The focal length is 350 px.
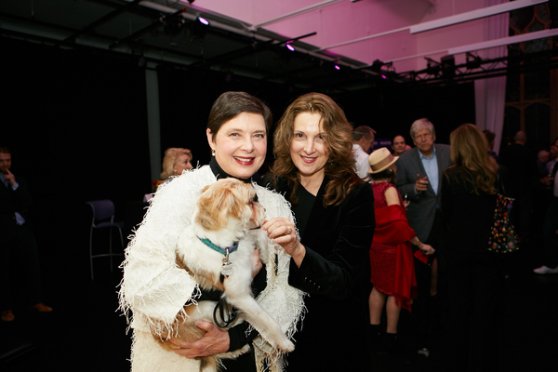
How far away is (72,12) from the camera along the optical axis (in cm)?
689

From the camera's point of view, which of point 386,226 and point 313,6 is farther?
point 313,6

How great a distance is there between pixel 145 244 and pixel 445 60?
11936mm

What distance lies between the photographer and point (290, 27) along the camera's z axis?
9.59m

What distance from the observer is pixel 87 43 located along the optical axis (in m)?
8.04

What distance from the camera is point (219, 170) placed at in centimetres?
156

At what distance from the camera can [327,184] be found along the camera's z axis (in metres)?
1.67

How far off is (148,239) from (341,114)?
1046 millimetres

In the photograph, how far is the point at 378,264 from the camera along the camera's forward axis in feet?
11.8

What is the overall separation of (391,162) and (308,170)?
203cm

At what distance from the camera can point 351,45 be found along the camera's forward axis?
11.9 metres

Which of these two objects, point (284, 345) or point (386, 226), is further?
point (386, 226)

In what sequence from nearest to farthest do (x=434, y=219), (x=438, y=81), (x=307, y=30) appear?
(x=434, y=219), (x=307, y=30), (x=438, y=81)

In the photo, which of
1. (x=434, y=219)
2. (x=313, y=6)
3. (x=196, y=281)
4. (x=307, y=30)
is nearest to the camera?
(x=196, y=281)

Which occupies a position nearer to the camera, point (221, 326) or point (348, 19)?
point (221, 326)

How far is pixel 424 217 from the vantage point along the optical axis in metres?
4.16

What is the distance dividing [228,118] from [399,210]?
7.74 ft

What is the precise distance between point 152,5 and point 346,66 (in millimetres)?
6173

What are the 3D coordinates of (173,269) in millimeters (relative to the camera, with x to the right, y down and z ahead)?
(-391, 308, 1283)

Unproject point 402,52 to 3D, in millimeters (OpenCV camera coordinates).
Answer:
(4832, -5234, 13602)

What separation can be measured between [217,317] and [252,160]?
659mm

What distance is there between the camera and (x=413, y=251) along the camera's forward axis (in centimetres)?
414

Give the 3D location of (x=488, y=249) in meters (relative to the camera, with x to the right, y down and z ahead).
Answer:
(1.75, 0.53, 2.90)
